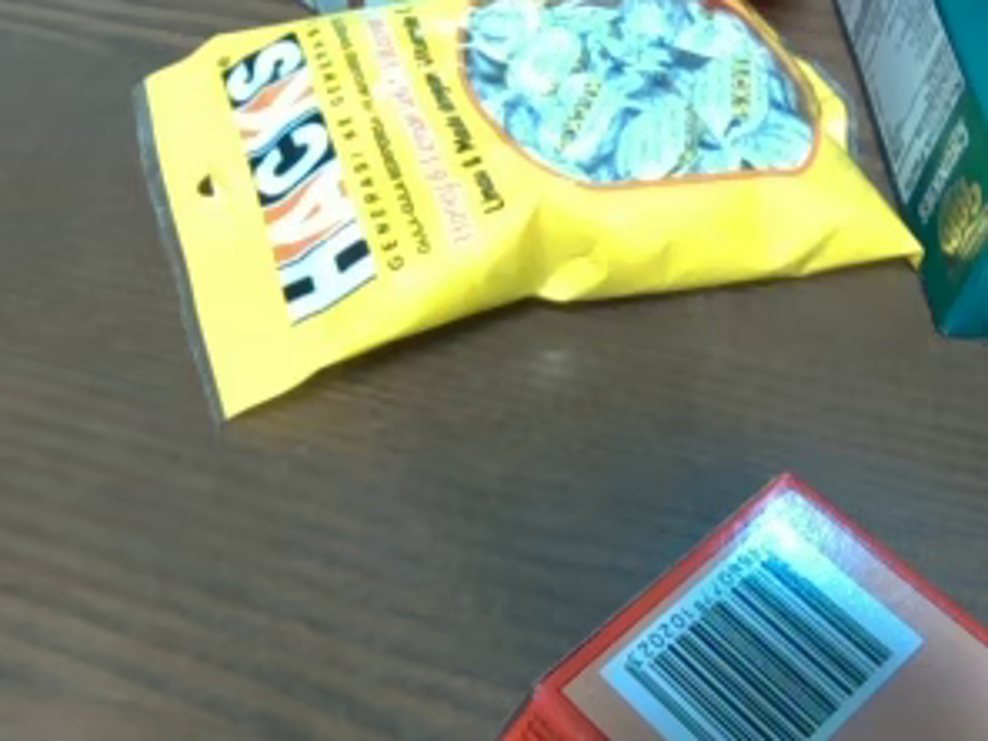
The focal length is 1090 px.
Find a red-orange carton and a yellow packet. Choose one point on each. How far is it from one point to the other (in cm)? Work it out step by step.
Red-orange carton: pixel (789, 735), depth ≈ 15.4 cm
Yellow packet: pixel (448, 155), depth ≈ 23.8 cm
Gap across the image ≈ 12.0 cm
Depth gap = 23.8 - 15.4 = 8.4 cm
Total distance = sqrt(gap across the image^2 + depth gap^2) = sqrt(12.0^2 + 8.4^2) = 14.6 cm
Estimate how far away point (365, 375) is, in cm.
24.1
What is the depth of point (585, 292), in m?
0.240
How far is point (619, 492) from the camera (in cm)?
22.4
